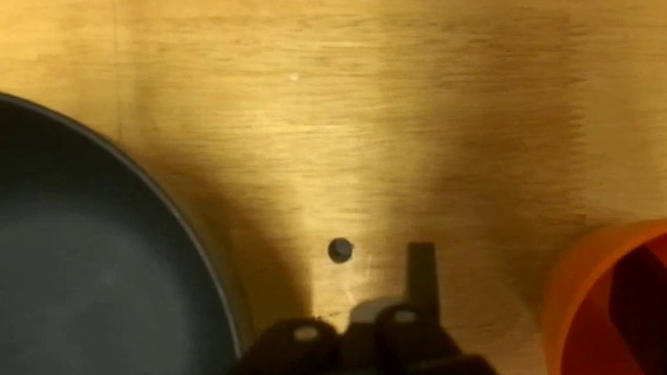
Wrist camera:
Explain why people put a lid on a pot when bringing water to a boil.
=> A lid traps heat and steam, so the water boils sooner.
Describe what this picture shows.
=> A robot's dark gripper is over a wooden surface, with a large dark round dish or pan on the left, an orange cup-like container on the right and a small dark round spot between them.
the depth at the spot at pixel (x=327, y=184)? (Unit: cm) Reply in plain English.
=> The spot at pixel (x=327, y=184) has a depth from the camera of 24.1 cm.
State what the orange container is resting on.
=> The orange container is on the wooden surface.
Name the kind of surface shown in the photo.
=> A light wooden surface.
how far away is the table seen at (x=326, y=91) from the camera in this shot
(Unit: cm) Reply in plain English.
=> The table seen at (x=326, y=91) has a depth from the camera of 24.0 cm.
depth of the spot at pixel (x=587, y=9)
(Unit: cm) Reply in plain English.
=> The distance between the lens and the spot at pixel (x=587, y=9) is 22.3 cm.
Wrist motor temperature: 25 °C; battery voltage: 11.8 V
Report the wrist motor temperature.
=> The wrist motor temperature is 25 °C.
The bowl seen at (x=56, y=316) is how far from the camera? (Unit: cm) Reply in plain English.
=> The camera sees the bowl seen at (x=56, y=316) at a depth of 25.7 cm.
